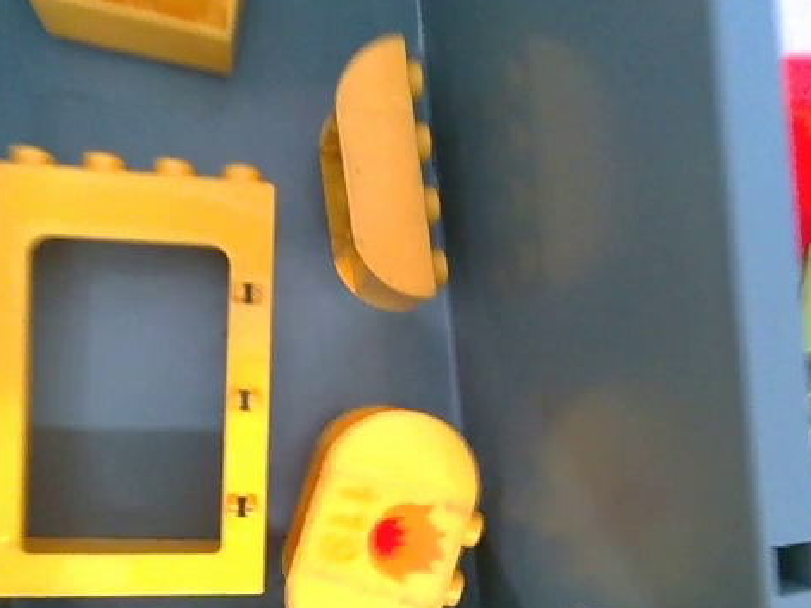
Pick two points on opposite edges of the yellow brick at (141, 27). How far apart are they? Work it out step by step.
True span ≈ 4.9 cm
Edges: (45, 27), (236, 27)
Apparent span = 236 - 45 = 191 px
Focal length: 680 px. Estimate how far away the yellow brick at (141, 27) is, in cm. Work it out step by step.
Distance from the camera = focal length * true span / apparent span = 680 * 4.9 / 191 = 17.4 cm
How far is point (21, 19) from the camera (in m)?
0.176
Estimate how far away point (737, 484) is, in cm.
9.3
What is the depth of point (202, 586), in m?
0.156
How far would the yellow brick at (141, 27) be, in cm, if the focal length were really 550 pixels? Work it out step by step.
Distance from the camera = focal length * true span / apparent span = 550 * 4.9 / 191 = 14.1 cm
